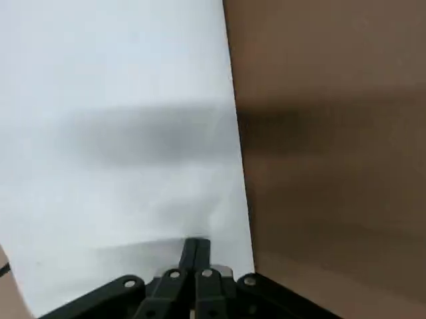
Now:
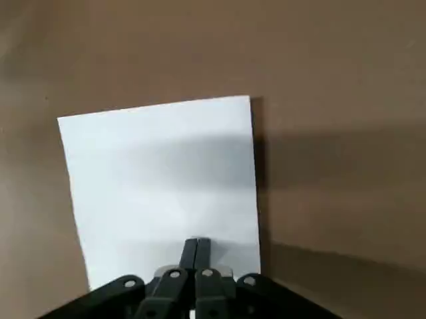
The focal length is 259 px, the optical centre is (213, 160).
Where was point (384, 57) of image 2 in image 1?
out of view
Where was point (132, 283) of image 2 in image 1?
on the gripper
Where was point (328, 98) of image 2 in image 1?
out of view
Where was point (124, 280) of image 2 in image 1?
on the gripper
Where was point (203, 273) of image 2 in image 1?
on the gripper
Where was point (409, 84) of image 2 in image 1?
out of view
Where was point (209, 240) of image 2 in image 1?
on the gripper
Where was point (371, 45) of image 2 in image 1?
out of view
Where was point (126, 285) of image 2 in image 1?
on the gripper
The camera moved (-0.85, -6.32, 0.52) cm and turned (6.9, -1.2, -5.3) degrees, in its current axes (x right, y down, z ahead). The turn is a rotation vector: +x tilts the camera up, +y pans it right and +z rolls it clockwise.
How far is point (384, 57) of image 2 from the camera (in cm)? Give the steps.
Match in image 1: out of view, so can't triangulate
Depth by eye ≈ 10.7 cm
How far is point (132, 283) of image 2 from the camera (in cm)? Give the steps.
Match in image 1: it moves with the camera, so can't triangulate
Depth by eye ≈ 10.2 cm
